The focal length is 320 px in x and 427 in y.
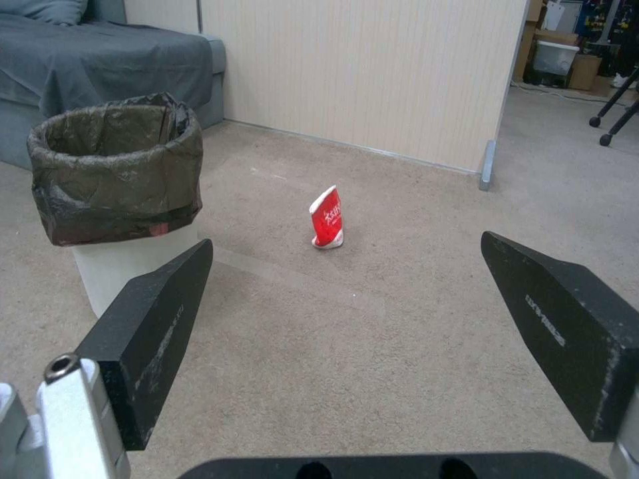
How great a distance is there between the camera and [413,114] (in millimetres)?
1302

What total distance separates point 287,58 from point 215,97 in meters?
0.373

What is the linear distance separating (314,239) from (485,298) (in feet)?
1.344

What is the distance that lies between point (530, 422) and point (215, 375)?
1.617ft

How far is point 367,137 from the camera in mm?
1395

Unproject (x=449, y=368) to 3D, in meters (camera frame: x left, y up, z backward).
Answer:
(-0.224, -0.169, -0.563)

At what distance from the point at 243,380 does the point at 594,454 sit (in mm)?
521

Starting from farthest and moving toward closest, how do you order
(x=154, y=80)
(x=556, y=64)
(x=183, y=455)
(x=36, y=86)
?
(x=556, y=64)
(x=154, y=80)
(x=36, y=86)
(x=183, y=455)

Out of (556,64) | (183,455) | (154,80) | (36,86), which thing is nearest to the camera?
(183,455)

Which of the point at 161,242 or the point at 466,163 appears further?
the point at 466,163

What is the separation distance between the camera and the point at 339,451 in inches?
17.69

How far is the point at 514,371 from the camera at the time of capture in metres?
0.561

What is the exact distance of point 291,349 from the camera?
0.572 meters

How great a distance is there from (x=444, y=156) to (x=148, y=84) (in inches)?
44.02

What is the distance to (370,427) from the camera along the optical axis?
47.6cm

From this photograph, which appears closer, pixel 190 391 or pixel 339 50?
pixel 190 391

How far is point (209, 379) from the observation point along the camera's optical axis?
1.697 feet

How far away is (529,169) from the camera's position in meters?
1.370

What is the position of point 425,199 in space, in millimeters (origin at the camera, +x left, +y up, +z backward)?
(-348, 101, -1085)

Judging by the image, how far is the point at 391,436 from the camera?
0.470 metres

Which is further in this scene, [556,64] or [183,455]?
[556,64]

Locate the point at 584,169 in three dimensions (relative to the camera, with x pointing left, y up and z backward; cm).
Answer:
(-116.4, 23.1, -142.5)

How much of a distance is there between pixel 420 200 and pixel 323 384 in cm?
69.4
